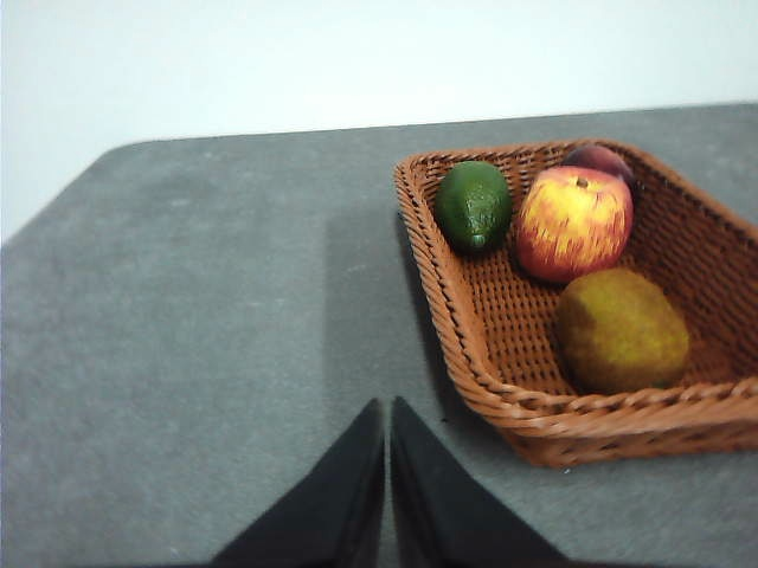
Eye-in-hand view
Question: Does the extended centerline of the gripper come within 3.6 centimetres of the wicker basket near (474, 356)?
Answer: No

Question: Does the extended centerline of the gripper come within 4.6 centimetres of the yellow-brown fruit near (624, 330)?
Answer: No

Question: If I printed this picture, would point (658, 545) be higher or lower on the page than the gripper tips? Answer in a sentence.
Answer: In the picture, point (658, 545) appears lower than the gripper tips.

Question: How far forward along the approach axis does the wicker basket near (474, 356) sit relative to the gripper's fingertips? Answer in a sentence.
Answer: That'd be 9.2 centimetres.

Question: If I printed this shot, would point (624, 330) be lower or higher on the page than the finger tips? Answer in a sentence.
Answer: In the shot, point (624, 330) appears higher than the finger tips.

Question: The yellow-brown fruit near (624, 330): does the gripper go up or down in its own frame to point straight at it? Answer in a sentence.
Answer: For pointing at the yellow-brown fruit near (624, 330), the required vertical shift in the end effector's frame is down.

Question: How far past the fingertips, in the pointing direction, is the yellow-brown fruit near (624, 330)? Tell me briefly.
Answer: About 12.2 centimetres, forward only.

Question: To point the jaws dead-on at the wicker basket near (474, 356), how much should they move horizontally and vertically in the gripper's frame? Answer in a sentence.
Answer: It's 3.4 centimetres right and 3.4 centimetres down in the gripper's frame.

